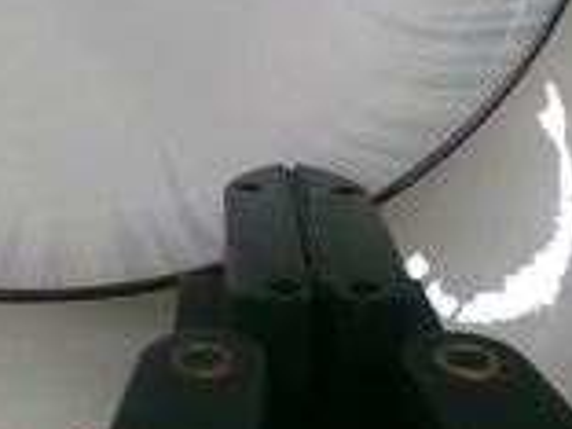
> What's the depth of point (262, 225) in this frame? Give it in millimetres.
About 92 millimetres.
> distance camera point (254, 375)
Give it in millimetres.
About 69 millimetres.
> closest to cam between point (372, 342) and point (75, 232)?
Point (372, 342).
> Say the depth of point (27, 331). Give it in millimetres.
About 127 millimetres.
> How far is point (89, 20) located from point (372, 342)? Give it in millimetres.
About 97 millimetres.
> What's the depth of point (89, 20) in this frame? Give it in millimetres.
About 148 millimetres.
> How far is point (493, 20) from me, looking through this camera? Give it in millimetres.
About 137 millimetres.
